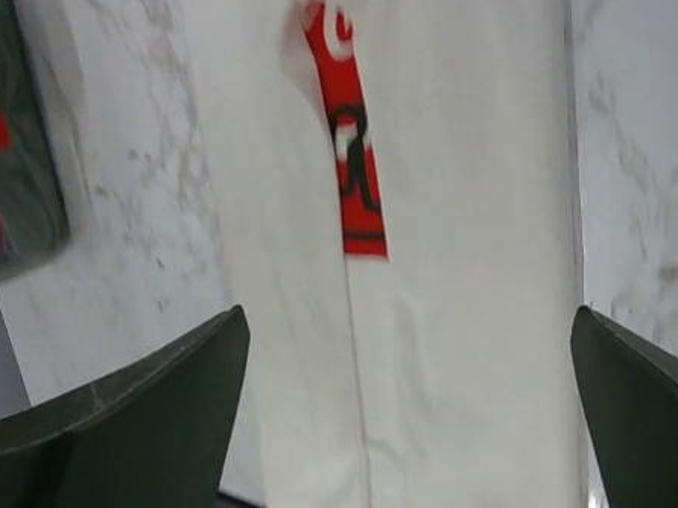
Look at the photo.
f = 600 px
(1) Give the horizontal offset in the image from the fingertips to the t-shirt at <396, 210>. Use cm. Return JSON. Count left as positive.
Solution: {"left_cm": 0.8}
